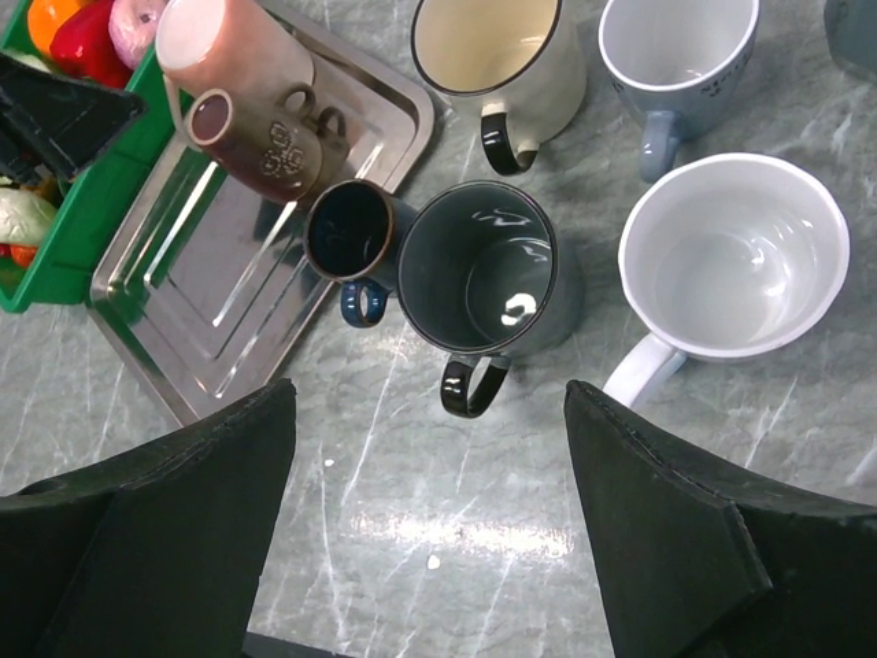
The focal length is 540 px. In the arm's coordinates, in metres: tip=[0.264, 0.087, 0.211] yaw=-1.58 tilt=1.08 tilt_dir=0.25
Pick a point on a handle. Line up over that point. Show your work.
Handle: at (650, 363)
Going straight down, the gripper lands at: (590, 400)
Offset right in the image ≈ 0.045 m
Offset up in the image ≈ 0.015 m
Image right, in the arm's axes = (cos(yaw), sin(yaw)) = (cos(-1.58), sin(-1.58)) = (-0.009, -1.000)
Image up, in the arm's axes = (-sin(yaw), cos(yaw)) = (1.000, -0.009)
Move = offset right * image right + offset up * image up = 0.045 * (-0.009, -1.000) + 0.015 * (1.000, -0.009) = (0.015, -0.045) m
Target = tip + move = (0.264, 0.087) + (0.015, -0.045) = (0.279, 0.042) m
Length of the move = sqrt(0.015^2 + (-0.045)^2) = 0.047 m
Lined up already (within 0.02 m)? 0.047 >= 0.02, so no
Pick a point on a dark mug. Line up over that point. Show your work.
Dark mug: at (358, 226)
Going straight down, the gripper lands at: (590, 400)
Offset right in the image ≈ -0.134 m
Offset up in the image ≈ 0.114 m
Image right, in the arm's axes = (cos(yaw), sin(yaw)) = (cos(-1.58), sin(-1.58)) = (-0.009, -1.000)
Image up, in the arm's axes = (-sin(yaw), cos(yaw)) = (1.000, -0.009)
Move = offset right * image right + offset up * image up = -0.134 * (-0.009, -1.000) + 0.114 * (1.000, -0.009) = (0.115, 0.133) m
Target = tip + move = (0.264, 0.087) + (0.115, 0.133) = (0.379, 0.220) m
Length of the move = sqrt(0.115^2 + 0.133^2) = 0.176 m
Lined up already (within 0.02 m)? 0.176 >= 0.02, so no
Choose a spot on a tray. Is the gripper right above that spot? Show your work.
Tray: at (208, 291)
Going straight down, the gripper lands at: (590, 400)
Offset right in the image ≈ -0.329 m
Offset up in the image ≈ 0.098 m
Image right, in the arm's axes = (cos(yaw), sin(yaw)) = (cos(-1.58), sin(-1.58)) = (-0.009, -1.000)
Image up, in the arm's axes = (-sin(yaw), cos(yaw)) = (1.000, -0.009)
Move = offset right * image right + offset up * image up = -0.329 * (-0.009, -1.000) + 0.098 * (1.000, -0.009) = (0.101, 0.328) m
Target = tip + move = (0.264, 0.087) + (0.101, 0.328) = (0.365, 0.415) m
Length of the move = sqrt(0.101^2 + 0.328^2) = 0.343 m
Lined up (within 0.02 m)? 0.343 >= 0.02, so no
